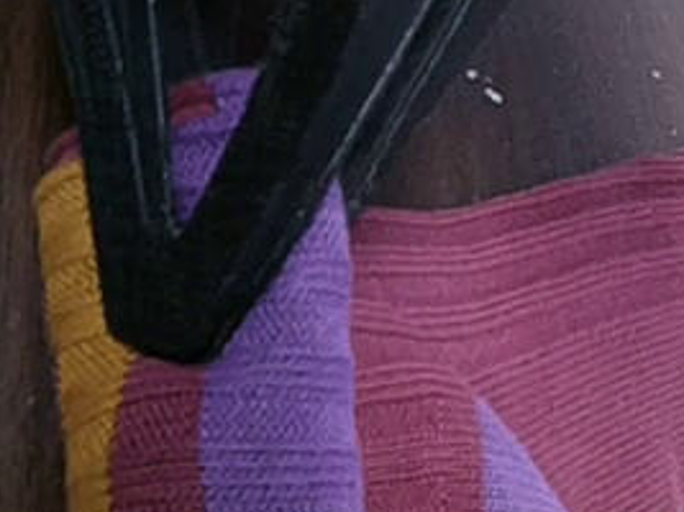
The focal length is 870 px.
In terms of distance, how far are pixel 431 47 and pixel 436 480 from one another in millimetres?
60

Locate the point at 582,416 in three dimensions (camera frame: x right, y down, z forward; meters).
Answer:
(0.046, 0.030, 0.159)

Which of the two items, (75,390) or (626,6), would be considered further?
(626,6)

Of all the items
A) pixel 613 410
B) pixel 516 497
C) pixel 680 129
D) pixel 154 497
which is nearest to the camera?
pixel 154 497

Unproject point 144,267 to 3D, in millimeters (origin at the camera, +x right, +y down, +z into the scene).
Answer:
(-25, 2, 108)

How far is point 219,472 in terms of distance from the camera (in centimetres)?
9.8

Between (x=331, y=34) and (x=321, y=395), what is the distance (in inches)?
1.71

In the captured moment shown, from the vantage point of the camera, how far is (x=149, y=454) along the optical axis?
0.100 m

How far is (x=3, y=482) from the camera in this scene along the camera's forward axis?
0.376 ft

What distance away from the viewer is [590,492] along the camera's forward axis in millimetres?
154

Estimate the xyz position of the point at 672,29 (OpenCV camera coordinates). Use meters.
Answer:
(0.105, -0.067, 0.253)

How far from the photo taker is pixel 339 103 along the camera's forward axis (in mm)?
99

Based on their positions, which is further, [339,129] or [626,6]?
[626,6]

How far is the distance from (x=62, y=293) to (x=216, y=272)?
28 millimetres

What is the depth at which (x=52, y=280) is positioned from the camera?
121 millimetres

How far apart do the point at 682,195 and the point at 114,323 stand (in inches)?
5.31

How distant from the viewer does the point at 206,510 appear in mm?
96

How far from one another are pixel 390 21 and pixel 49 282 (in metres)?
0.062

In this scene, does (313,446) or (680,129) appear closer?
(313,446)

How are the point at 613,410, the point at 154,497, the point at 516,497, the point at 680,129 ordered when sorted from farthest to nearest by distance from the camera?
the point at 680,129
the point at 613,410
the point at 516,497
the point at 154,497

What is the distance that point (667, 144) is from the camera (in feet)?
0.744

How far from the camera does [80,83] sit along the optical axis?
0.110 meters

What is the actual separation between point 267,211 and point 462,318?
6.0cm
